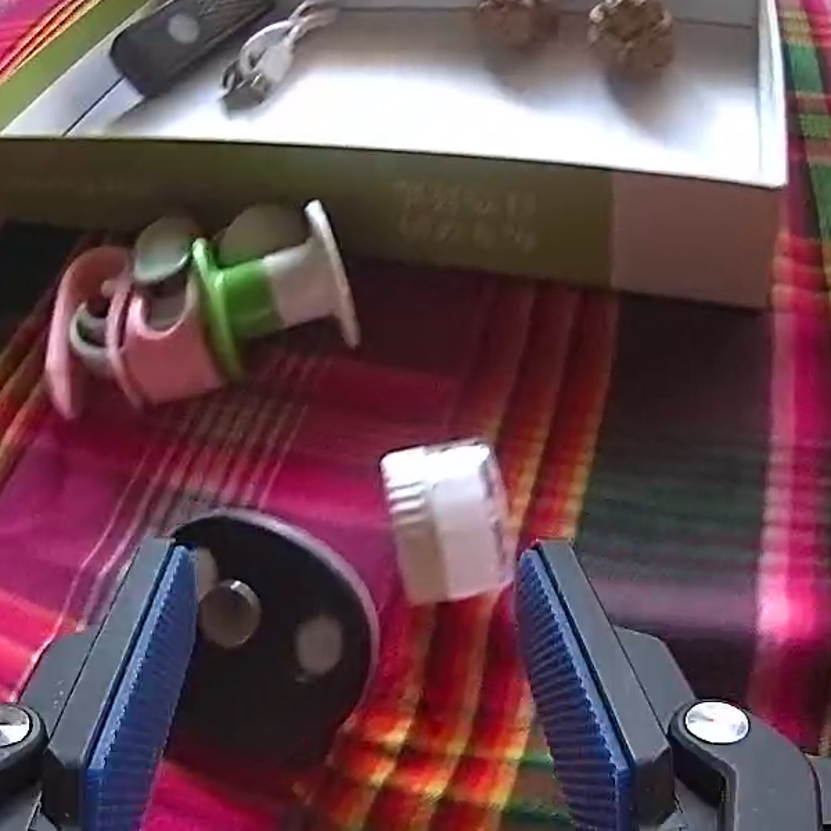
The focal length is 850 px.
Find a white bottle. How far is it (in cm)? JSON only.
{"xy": [448, 518], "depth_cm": 13.5}
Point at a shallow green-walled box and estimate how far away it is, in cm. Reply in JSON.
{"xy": [492, 226], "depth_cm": 19.3}
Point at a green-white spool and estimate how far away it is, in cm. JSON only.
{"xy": [286, 286], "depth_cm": 18.6}
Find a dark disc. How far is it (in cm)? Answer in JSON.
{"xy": [276, 648], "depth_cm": 13.5}
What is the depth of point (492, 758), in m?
0.13
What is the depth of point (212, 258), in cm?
19.4
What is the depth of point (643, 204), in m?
0.17
